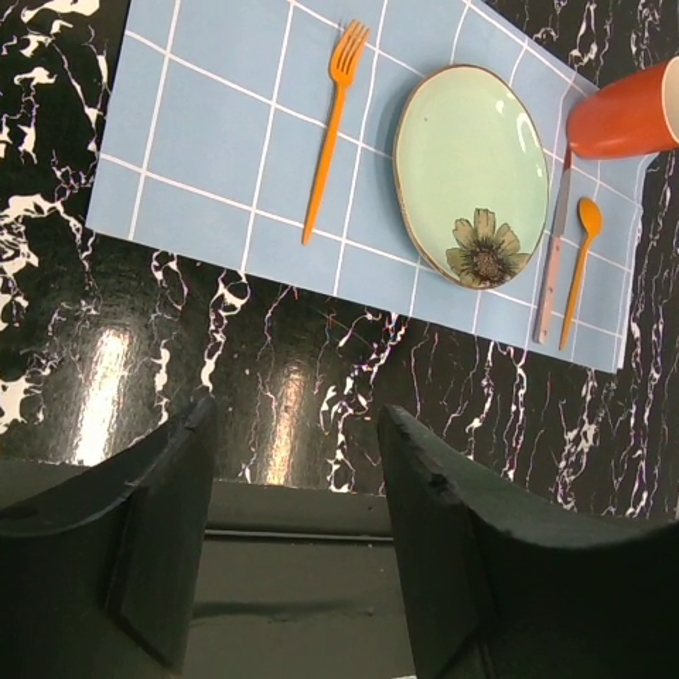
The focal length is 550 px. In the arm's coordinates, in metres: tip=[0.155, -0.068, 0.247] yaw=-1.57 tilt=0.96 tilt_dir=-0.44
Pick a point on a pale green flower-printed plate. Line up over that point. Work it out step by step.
Pale green flower-printed plate: pixel (471, 176)
Spot straight below the gripper: (104, 362)
Error right in the picture ≈ 0.323 m
Error up in the picture ≈ 0.167 m
Picture right, in the arm's axes = (cos(yaw), sin(yaw)) = (cos(-1.57), sin(-1.57)) = (0.001, -1.000)
Picture up, in the arm's axes = (-sin(yaw), cos(yaw)) = (1.000, 0.001)
Move = error right × picture right + error up × picture up = 0.323 × (0.001, -1.000) + 0.167 × (1.000, 0.001) = (0.167, -0.323) m
Target = tip + move = (0.155, -0.068) + (0.167, -0.323) = (0.322, -0.391) m
Distance to move = √(0.167² + (-0.323)²) = 0.364 m
Lined up before the move (within 0.02 m)? 0.364 ≥ 0.02, so no
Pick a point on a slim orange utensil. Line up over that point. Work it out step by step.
Slim orange utensil: pixel (350, 48)
Spot straight below the gripper: (104, 362)
Error right in the picture ≈ 0.185 m
Error up in the picture ≈ 0.248 m
Picture right, in the arm's axes = (cos(yaw), sin(yaw)) = (cos(-1.57), sin(-1.57)) = (0.001, -1.000)
Picture up, in the arm's axes = (-sin(yaw), cos(yaw)) = (1.000, 0.001)
Move = error right × picture right + error up × picture up = 0.185 × (0.001, -1.000) + 0.248 × (1.000, 0.001) = (0.248, -0.185) m
Target = tip + move = (0.155, -0.068) + (0.248, -0.185) = (0.403, -0.253) m
Distance to move = √(0.248² + (-0.185)²) = 0.309 m
Lined up before the move (within 0.02 m)? 0.309 ≥ 0.02, so no
